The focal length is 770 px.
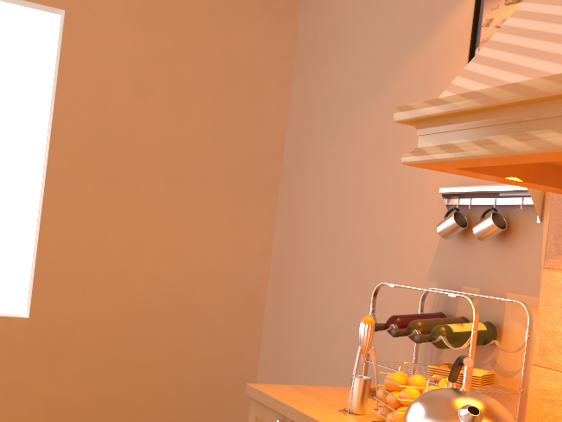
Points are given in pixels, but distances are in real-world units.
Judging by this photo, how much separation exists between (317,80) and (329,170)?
19.1 inches

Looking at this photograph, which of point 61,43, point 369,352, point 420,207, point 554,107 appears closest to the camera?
point 554,107

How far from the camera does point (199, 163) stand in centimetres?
367

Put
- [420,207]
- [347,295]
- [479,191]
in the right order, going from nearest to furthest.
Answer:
[479,191] < [420,207] < [347,295]

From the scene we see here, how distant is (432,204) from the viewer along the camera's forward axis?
274 cm

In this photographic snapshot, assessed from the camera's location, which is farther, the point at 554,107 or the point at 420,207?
the point at 420,207

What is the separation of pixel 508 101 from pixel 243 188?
2.41 m

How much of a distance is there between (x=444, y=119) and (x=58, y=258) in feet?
7.27

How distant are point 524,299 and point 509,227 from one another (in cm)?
23

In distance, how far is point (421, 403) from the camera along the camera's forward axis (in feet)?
5.26

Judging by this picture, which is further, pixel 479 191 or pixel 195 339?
pixel 195 339

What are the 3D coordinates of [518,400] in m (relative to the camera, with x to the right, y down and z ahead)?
(0.70, 0.56, 2.25)

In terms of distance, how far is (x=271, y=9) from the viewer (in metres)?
3.83

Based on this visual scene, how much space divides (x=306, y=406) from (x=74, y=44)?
2.02 m

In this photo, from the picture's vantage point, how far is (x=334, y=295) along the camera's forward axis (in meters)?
3.25

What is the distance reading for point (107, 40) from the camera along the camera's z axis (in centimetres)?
347

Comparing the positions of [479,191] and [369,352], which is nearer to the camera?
[369,352]

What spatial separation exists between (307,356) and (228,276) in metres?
0.61

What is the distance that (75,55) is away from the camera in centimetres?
341

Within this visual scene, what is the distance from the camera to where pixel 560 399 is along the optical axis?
1.92m

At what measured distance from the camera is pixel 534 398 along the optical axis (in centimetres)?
200

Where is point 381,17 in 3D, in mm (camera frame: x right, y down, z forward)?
(412, -794, 3214)

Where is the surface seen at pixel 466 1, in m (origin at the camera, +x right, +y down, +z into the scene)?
(0.65, -0.73, 2.73)
